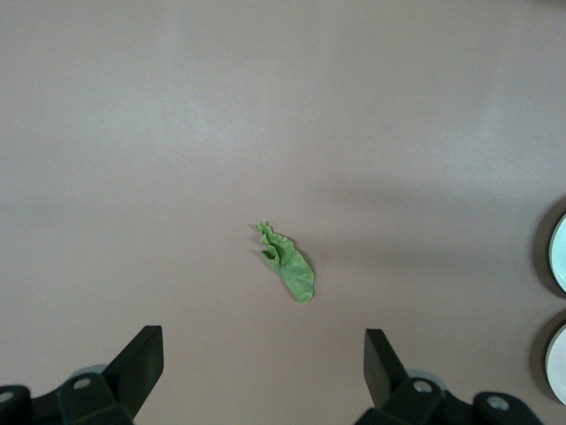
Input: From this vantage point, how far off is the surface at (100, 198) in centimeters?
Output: Approx. 56.9 cm
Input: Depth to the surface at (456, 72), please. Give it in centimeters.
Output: Approx. 52.2 cm
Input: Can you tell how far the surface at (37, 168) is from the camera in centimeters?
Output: Approx. 56.3 cm
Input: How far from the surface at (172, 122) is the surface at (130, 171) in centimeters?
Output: Approx. 10.6 cm
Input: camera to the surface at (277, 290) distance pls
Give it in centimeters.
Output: Approx. 58.8 cm
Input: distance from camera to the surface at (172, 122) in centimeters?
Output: Approx. 54.5 cm
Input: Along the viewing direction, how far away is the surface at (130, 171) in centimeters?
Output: Approx. 56.0 cm
